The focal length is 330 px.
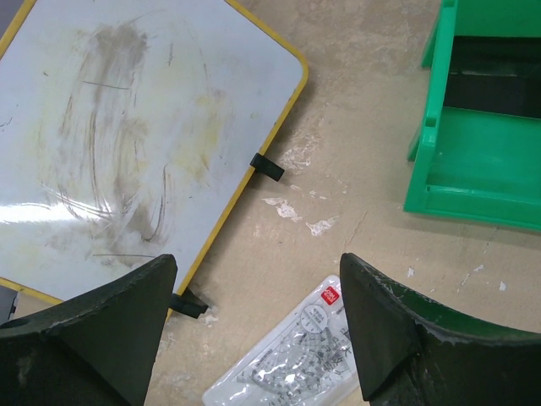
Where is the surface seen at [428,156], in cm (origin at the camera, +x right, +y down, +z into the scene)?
(10.8, -3.5, 23.0)

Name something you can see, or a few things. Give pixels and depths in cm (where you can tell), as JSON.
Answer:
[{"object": "clear plastic packet", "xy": [296, 364]}, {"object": "smudged whiteboard", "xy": [127, 127], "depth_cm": 27.0}]

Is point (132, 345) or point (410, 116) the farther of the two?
point (410, 116)

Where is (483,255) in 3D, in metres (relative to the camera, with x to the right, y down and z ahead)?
(0.175, 0.041, 0.273)

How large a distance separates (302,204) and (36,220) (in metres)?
0.22

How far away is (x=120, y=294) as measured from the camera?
0.09 meters

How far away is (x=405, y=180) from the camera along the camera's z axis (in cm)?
29.7

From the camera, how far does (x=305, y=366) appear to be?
0.946ft

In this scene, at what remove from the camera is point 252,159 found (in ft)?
0.97

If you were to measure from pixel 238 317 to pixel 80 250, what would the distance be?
151 mm

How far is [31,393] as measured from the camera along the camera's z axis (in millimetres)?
59

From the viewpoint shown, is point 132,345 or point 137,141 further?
point 137,141

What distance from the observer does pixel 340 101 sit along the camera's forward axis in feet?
1.05

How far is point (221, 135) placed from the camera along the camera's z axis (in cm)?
29.3

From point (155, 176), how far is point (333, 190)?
0.16 meters

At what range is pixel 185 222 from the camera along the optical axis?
0.29 meters

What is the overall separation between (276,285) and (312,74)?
0.21 metres

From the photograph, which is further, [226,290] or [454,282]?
[226,290]
